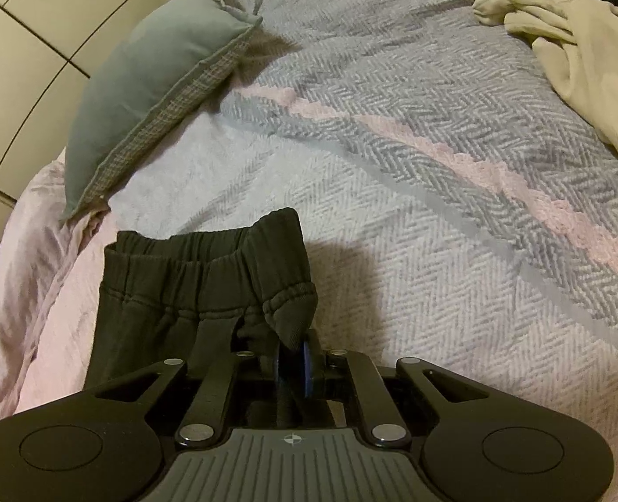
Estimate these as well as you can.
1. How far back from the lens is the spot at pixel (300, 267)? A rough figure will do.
15cm
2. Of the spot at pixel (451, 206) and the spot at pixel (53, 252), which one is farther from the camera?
the spot at pixel (53, 252)
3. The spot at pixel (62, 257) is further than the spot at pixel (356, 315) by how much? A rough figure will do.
28cm
